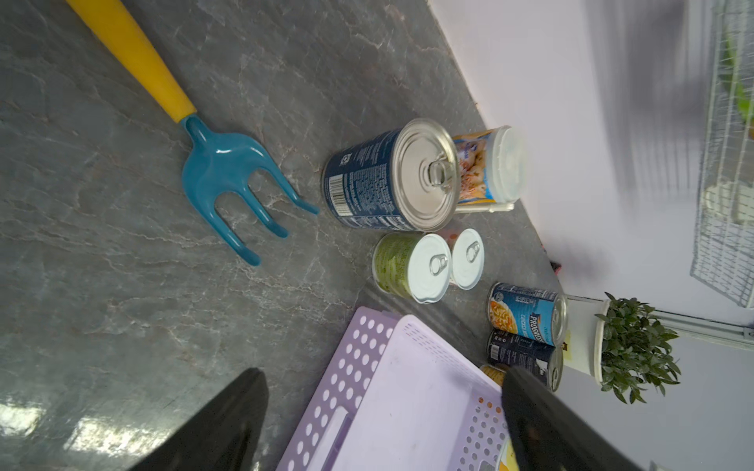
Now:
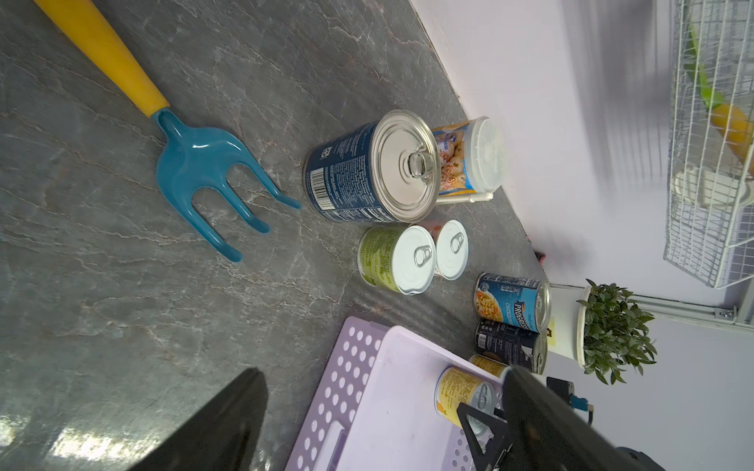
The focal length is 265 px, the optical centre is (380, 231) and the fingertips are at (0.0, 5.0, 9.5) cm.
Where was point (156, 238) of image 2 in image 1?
[179, 241]
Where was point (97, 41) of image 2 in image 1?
[131, 49]
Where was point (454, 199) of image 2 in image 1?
[473, 208]
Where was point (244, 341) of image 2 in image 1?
[260, 344]
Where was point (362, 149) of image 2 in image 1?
[383, 157]
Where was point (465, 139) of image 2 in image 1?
[487, 149]
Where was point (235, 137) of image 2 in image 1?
[257, 143]
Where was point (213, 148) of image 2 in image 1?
[236, 153]
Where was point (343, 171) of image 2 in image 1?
[363, 178]
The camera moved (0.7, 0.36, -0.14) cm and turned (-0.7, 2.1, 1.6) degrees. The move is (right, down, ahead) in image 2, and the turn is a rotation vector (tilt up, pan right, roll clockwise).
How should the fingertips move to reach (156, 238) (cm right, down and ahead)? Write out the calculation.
Match in image 1: (179, 241)
Lens distortion: small
Without the rotation = (179, 241) rotated by (0.7, -2.1, -1.6) degrees = (164, 244)
Disparity in x = 164 - 156 = 8 px, too small to triangulate
Depth ≈ 19.6 cm
Right of the camera = (x - centre x) × depth / focal length = (156 - 380) × 19.6 / 265 = -16.6 cm
Down from the camera = (y - centre y) × depth / focal length = (238 - 231) × 19.6 / 265 = 0.5 cm
Offset = (right, down, depth) - fingertips = (-16.6, 0.5, 19.6) - (0.0, 5.0, 9.5) = (-16.6, -4.5, 10.1) cm
Between the fingers? no
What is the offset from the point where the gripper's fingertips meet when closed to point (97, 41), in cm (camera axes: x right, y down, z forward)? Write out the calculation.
Match in image 1: (131, 49)
Lens distortion: small
Without the rotation = (131, 49) rotated by (0.7, -2.1, -1.6) degrees = (104, 45)
Disparity in x = 104 - 97 = 7 px, too small to triangulate
Depth ≈ 16.3 cm
Right of the camera ≈ -17.5 cm
Down from the camera ≈ -11.0 cm
Offset = (right, down, depth) - fingertips = (-17.5, -11.0, 16.3) - (0.0, 5.0, 9.5) = (-17.5, -16.0, 6.8) cm
Between the fingers? no
